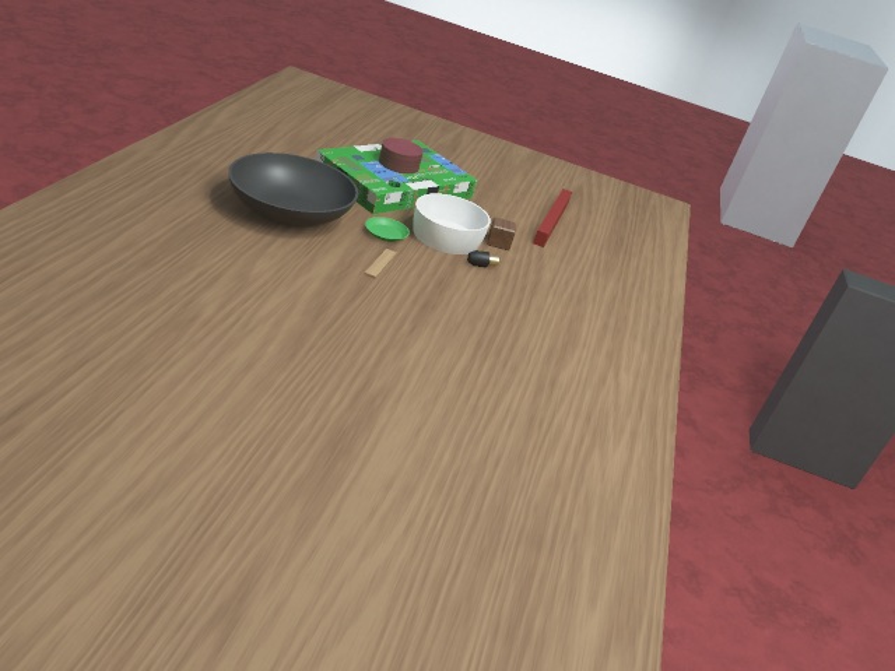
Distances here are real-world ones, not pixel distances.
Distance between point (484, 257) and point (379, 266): 12.5 cm
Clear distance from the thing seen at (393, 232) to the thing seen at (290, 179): 2.5 cm
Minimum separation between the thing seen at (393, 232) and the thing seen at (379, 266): 1.6 cm
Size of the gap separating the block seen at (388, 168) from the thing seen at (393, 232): 2.1 cm
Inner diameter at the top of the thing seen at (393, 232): 4.8 cm
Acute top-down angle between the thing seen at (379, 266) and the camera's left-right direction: 73 deg
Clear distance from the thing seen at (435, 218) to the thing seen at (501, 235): 0.6 cm
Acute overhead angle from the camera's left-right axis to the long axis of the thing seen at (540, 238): 72 deg
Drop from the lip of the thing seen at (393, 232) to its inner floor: 0.6 cm
